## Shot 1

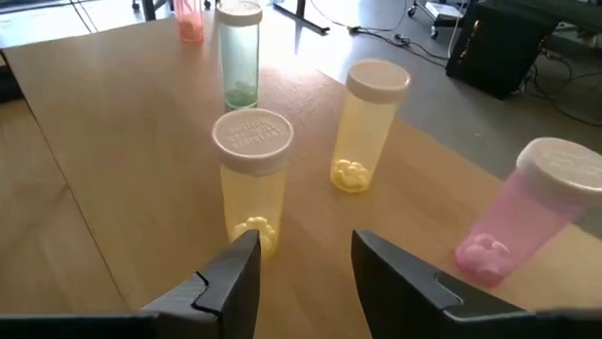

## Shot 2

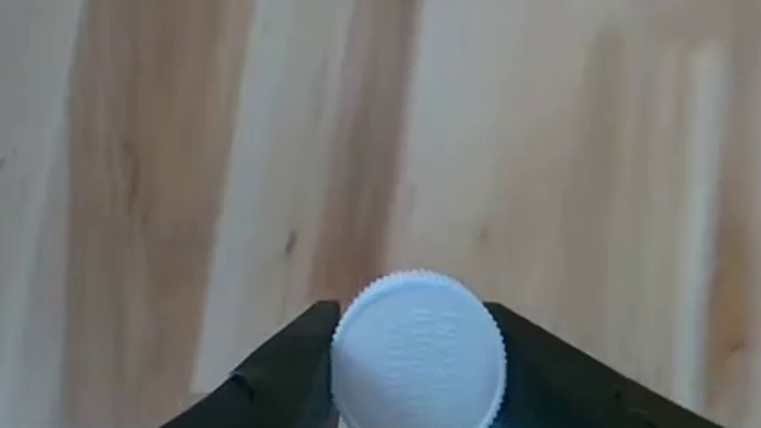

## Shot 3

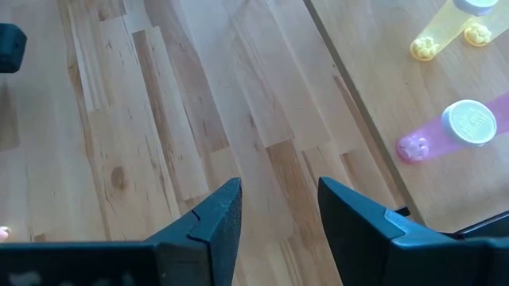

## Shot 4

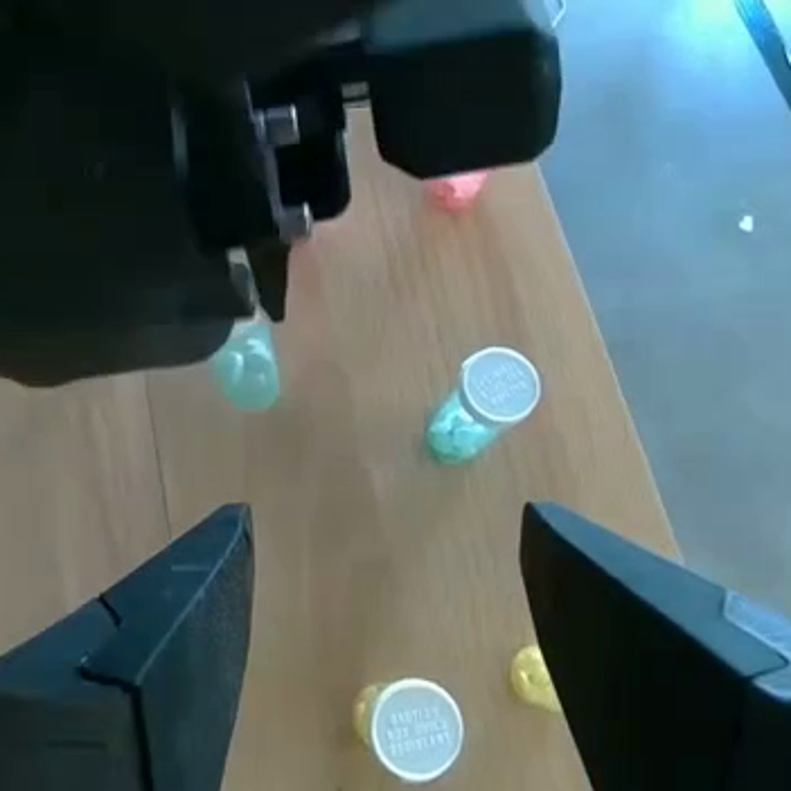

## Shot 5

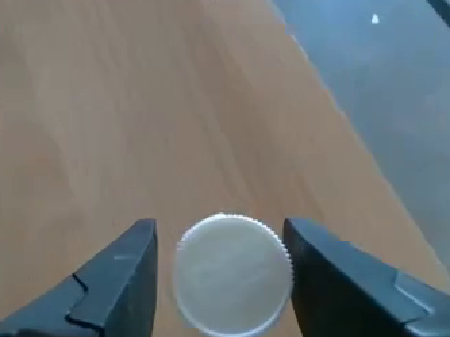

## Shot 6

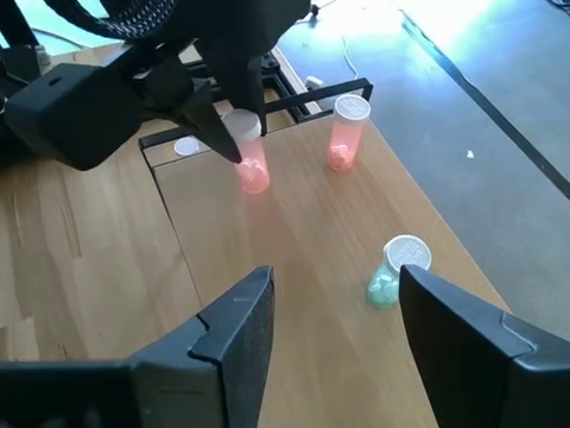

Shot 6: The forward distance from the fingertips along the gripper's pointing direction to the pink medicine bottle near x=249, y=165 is 7 in.
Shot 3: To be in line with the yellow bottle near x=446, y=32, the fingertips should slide 5 in right.
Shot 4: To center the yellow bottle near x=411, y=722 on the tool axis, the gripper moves 0 in right and 4 in down.
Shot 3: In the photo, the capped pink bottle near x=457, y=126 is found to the right of the gripper.
